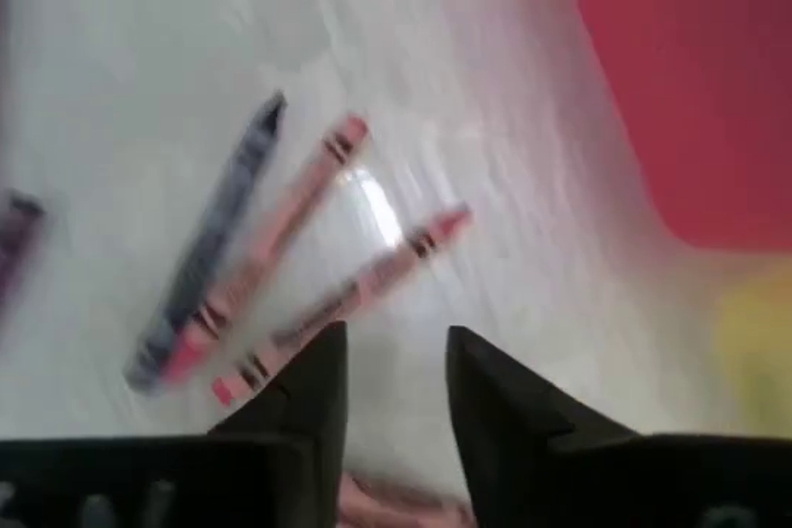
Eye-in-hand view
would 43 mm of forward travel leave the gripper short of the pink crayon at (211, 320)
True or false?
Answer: false
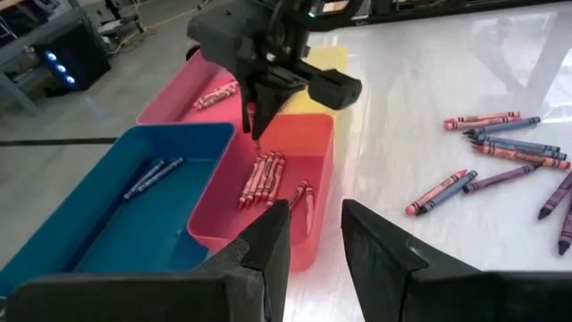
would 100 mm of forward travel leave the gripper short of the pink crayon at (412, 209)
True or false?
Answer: true
